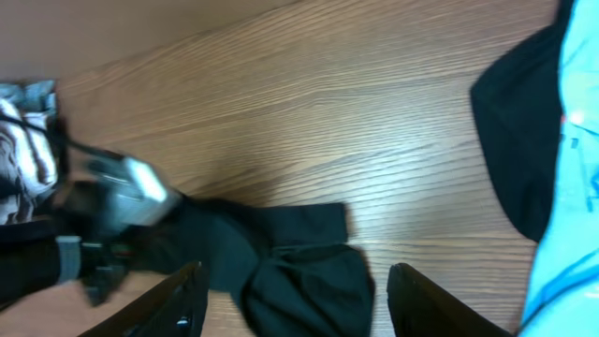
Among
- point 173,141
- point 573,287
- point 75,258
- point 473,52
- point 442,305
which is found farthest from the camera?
point 173,141

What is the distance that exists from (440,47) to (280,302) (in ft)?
1.36

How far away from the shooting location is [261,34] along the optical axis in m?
0.50

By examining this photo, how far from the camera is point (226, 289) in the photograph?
448 millimetres

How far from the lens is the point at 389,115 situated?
0.42 m

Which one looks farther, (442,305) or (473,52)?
(473,52)

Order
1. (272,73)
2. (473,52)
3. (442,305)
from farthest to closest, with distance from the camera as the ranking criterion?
(272,73), (473,52), (442,305)

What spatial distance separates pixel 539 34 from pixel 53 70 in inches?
32.61

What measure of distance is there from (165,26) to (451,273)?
56.8 centimetres

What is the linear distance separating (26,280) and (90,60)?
517 mm

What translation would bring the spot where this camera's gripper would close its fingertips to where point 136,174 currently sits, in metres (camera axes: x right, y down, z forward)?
(-0.129, -0.029, 0.148)

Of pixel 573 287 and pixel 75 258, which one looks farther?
pixel 573 287

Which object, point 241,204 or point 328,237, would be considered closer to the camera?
point 328,237

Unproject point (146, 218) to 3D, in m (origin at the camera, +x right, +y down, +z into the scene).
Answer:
(-0.134, 0.046, 0.269)

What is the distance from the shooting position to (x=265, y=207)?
47.3cm

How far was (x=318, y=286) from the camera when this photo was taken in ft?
1.39

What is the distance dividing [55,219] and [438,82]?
44.3 cm

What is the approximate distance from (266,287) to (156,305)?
1.319 ft

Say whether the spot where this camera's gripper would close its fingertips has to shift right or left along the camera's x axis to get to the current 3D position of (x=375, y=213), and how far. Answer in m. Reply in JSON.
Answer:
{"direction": "right", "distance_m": 0.109}

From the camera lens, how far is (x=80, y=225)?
252 mm

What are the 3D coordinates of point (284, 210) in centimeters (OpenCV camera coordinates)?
(-1.8, 6.5, 46.0)

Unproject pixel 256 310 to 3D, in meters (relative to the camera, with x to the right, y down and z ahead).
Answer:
(-0.057, 0.207, 0.437)

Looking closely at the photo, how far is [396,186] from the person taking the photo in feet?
1.34

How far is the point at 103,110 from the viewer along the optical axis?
0.61 meters

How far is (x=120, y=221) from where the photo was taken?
10.07 inches

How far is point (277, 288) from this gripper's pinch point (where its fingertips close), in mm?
366

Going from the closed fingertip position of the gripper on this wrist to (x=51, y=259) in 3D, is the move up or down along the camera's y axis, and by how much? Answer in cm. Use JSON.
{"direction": "down", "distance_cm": 3.5}
